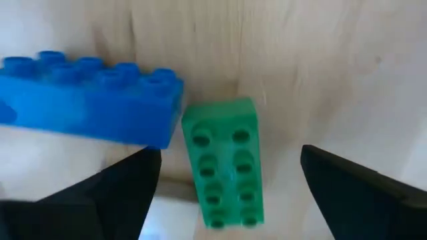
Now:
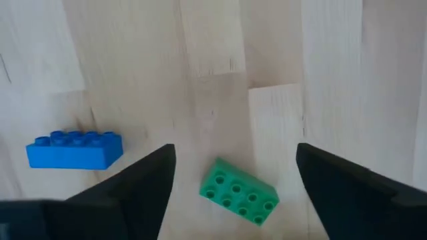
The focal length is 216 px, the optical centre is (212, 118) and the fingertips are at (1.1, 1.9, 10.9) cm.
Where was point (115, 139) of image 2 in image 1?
[177, 86]
